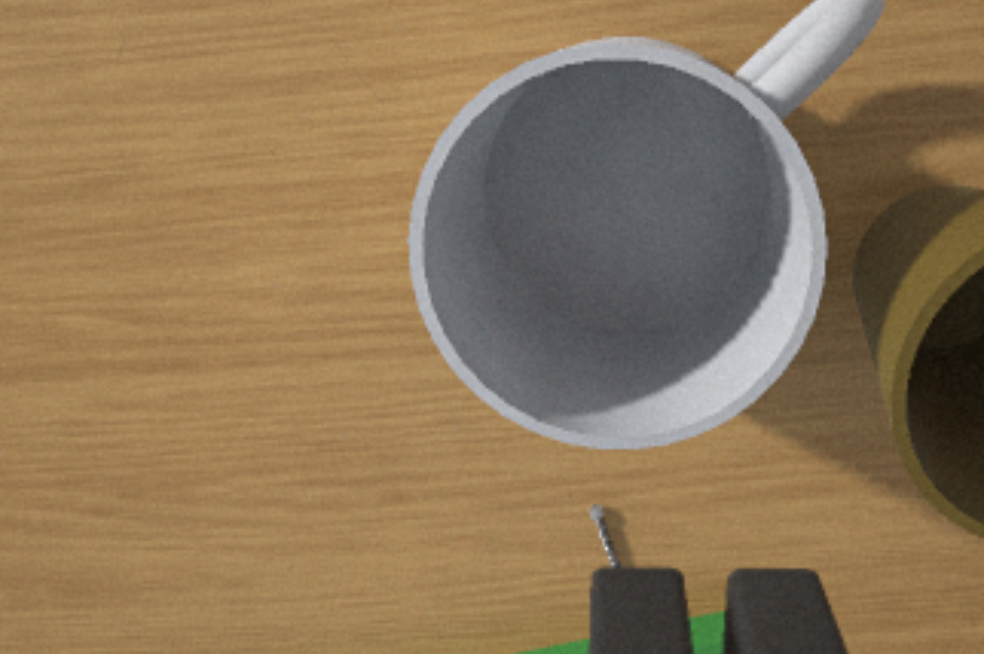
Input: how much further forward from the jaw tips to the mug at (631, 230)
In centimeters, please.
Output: 18.8 cm.
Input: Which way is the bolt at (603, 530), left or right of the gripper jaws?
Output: Left.
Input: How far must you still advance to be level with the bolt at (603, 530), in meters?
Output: 0.188 m.
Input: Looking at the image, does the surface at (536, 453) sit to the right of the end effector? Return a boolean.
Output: False
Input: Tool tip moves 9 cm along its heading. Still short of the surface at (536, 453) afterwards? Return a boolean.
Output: True
